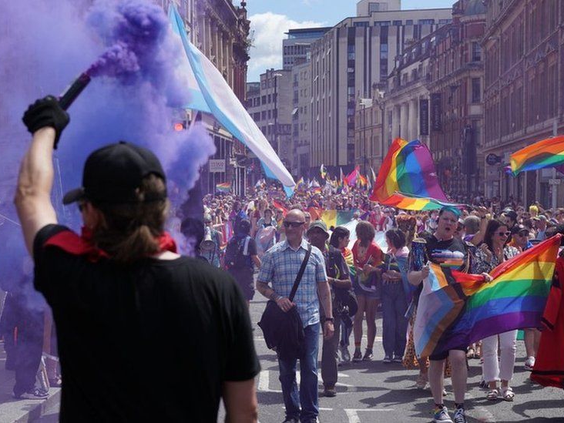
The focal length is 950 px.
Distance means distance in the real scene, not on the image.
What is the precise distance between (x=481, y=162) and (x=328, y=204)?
35.0 meters

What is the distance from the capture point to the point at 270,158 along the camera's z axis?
6938 mm

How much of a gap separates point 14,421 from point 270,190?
5438 cm

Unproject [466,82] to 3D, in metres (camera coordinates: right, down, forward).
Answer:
(13.42, -9.36, 68.81)

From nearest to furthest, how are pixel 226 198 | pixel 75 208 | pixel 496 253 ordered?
pixel 75 208 → pixel 496 253 → pixel 226 198

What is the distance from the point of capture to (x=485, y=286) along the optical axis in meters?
8.17

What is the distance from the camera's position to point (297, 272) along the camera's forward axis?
7589mm

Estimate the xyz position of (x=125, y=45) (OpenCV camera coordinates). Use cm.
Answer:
(-64, -68, 391)

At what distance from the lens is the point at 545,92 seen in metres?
38.7

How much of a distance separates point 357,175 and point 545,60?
31.6 ft

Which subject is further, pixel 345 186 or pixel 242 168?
pixel 242 168

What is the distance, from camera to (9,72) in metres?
7.91

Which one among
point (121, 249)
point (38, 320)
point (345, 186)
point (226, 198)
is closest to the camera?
point (121, 249)

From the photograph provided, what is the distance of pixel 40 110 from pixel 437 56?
7810 cm

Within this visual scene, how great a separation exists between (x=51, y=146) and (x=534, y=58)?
40.7 m

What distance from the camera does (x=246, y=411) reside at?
2.57 meters

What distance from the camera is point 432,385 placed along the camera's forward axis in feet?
25.1

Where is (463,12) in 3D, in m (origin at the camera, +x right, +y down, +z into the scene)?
(13.23, -14.50, 69.00)

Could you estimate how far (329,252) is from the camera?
33.1 feet

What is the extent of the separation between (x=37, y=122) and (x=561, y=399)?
7347 mm

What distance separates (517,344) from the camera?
12690mm

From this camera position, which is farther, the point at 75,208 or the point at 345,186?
the point at 345,186

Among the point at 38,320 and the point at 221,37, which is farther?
the point at 221,37
